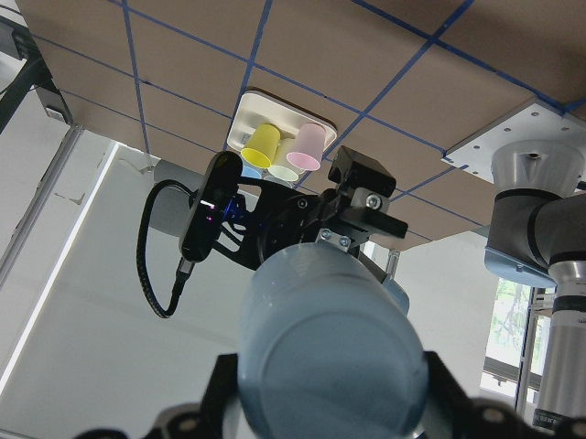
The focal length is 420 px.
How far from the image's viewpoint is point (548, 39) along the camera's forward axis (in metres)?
0.554

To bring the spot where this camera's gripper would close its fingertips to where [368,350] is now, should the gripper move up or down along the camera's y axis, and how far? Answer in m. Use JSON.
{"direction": "up", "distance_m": 0.018}

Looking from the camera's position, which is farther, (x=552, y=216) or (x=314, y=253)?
(x=552, y=216)

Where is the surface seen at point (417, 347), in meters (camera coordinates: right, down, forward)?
(0.038, 0.042, 0.137)

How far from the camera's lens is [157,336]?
227.1cm

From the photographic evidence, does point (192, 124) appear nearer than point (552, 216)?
No

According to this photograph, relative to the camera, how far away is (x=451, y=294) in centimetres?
272.6

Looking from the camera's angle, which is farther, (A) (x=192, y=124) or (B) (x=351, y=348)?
(A) (x=192, y=124)

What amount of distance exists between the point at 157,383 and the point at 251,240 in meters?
2.201

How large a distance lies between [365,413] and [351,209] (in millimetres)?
113

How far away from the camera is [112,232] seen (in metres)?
2.314

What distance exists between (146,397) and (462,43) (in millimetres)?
2250

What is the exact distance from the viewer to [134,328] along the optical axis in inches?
88.71

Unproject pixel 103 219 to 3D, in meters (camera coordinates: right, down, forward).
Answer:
(-1.064, 0.017, 2.315)

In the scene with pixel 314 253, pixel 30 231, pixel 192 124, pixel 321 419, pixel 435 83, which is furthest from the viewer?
pixel 30 231

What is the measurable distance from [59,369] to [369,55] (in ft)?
7.328

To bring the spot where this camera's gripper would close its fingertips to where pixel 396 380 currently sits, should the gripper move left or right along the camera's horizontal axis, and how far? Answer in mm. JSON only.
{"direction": "right", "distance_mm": 20}

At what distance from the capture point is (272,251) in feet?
1.004

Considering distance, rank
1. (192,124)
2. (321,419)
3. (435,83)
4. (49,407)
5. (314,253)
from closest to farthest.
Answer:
(321,419), (314,253), (435,83), (192,124), (49,407)

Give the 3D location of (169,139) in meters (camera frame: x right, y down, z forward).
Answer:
(-0.380, -0.229, 1.252)

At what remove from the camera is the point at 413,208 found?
1191mm

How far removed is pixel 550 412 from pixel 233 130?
2.801 ft

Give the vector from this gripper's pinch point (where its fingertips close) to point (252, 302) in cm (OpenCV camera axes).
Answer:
(-2.8, -2.7, 0.3)

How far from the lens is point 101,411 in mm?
2154

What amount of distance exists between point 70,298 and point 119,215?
49.8cm

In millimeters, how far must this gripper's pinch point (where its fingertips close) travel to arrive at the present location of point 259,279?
46

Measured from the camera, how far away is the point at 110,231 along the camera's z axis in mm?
2312
